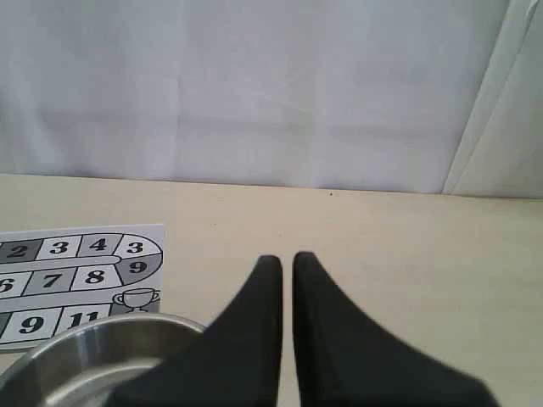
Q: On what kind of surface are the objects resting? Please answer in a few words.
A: A pale, wood-toned tabletop
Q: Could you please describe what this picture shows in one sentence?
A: Dark gripper fingers extend over a light tabletop that holds a silver-coloured metal vessel and a black-and-white sheet of numbered squares, with a pale fabric-like backdrop behind.
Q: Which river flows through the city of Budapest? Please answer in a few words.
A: The Danube
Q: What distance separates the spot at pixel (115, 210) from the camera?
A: Roughly 62.2 centimeters
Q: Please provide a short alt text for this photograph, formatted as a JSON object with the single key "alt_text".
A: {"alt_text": "A round metal vessel and a sheet printed with numbers on a pale tabletop, with dark gripper fingers in the foreground."}
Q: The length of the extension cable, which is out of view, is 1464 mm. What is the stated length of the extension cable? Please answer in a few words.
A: 1464 mm
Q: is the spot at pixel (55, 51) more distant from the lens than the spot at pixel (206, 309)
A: Yes
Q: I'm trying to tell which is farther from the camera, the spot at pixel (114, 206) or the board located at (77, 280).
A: The spot at pixel (114, 206)
